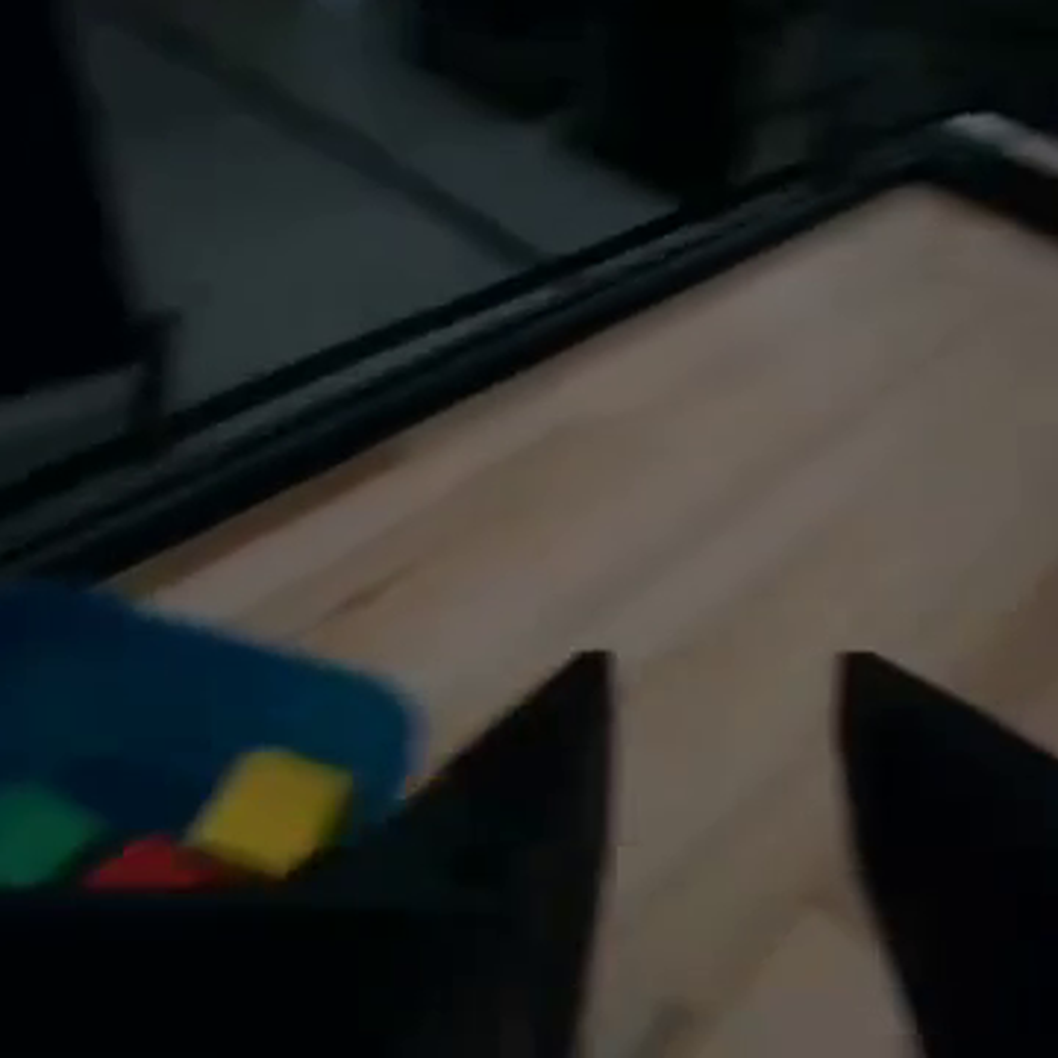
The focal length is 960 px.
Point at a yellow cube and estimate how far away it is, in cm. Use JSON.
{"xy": [271, 812], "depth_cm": 22.9}
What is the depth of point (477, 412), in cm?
43.7
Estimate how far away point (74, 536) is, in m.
0.330
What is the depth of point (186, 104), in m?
2.514
